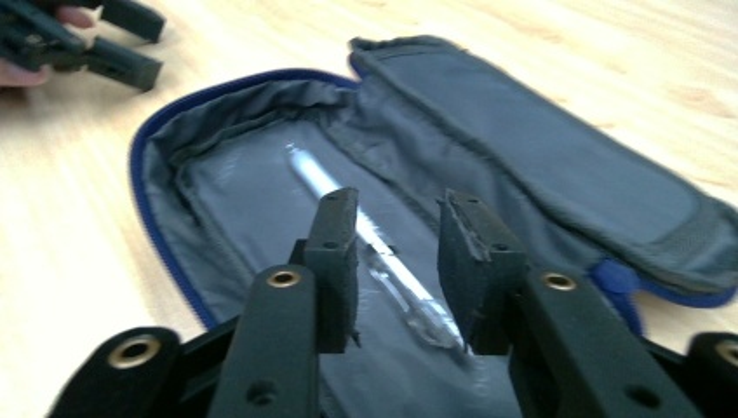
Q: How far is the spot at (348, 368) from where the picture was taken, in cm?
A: ~14.3 cm
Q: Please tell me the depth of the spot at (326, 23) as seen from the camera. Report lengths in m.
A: ~0.312 m
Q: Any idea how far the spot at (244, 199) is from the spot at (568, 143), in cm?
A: ~17.3 cm
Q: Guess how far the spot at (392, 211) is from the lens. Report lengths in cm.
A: ~19.0 cm
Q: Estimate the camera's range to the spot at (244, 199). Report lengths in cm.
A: ~20.0 cm
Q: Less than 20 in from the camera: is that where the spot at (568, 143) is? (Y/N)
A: Y
